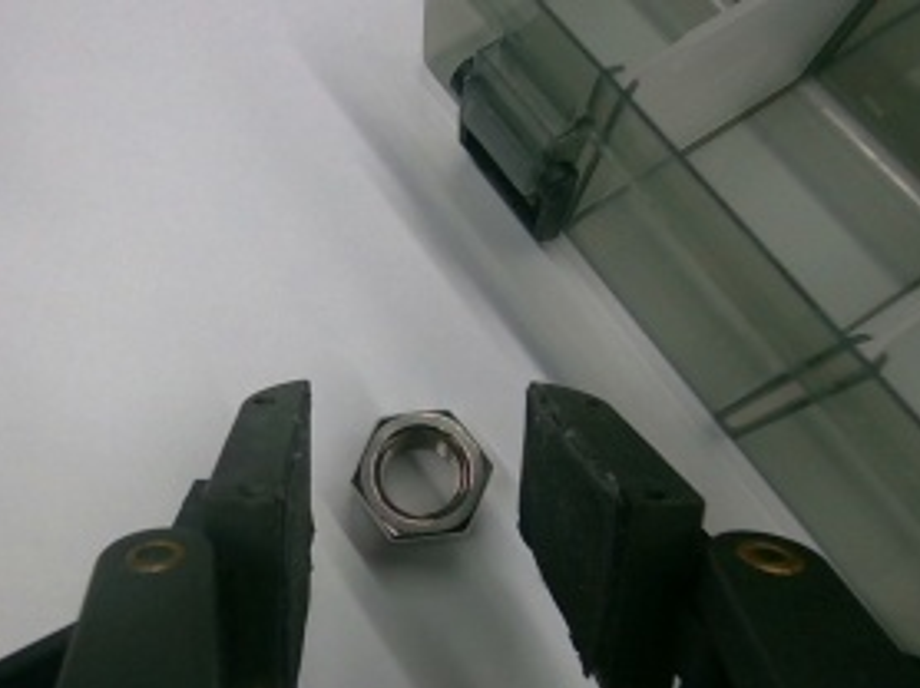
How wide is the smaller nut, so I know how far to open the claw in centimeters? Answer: 2.1 centimetres
